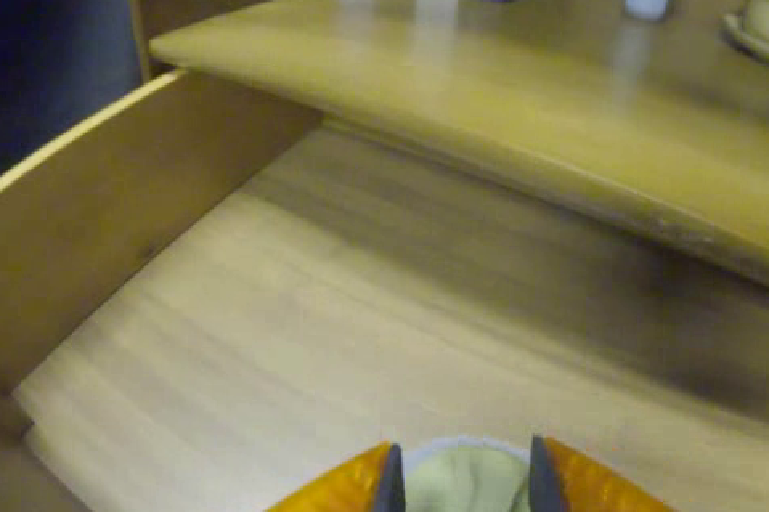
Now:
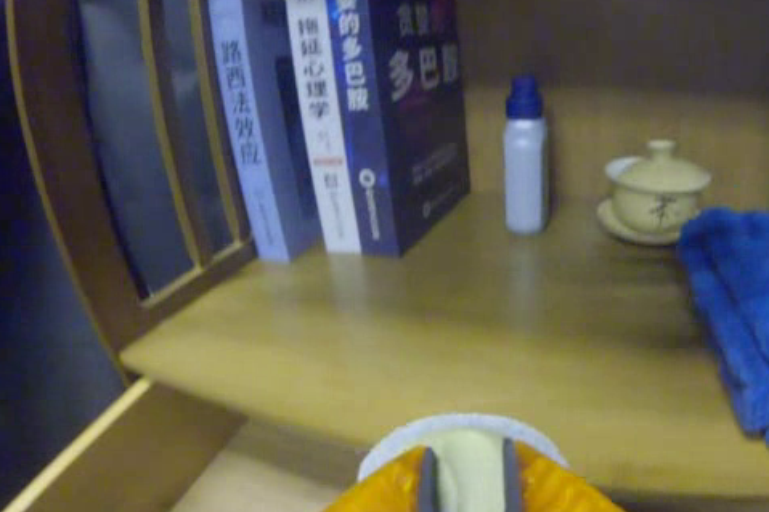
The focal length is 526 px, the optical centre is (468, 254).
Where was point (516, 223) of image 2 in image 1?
[635, 5]
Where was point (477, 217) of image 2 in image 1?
[582, 3]
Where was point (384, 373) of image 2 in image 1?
[482, 86]
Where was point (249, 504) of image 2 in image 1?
[255, 260]
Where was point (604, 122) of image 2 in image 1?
out of view
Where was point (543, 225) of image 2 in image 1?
[663, 15]
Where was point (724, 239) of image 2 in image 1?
out of view
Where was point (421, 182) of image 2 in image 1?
out of view
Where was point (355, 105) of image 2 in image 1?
out of view
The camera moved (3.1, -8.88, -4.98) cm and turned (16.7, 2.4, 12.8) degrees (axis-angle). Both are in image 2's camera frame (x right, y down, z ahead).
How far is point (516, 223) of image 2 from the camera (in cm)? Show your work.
Match in image 1: (635, 5)
Lens distortion: too large to triangulate
Depth by eye: about 42.4 cm
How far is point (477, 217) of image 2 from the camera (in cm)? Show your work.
Match in image 1: (582, 3)
Lens distortion: too large to triangulate
Depth by eye: about 46.7 cm
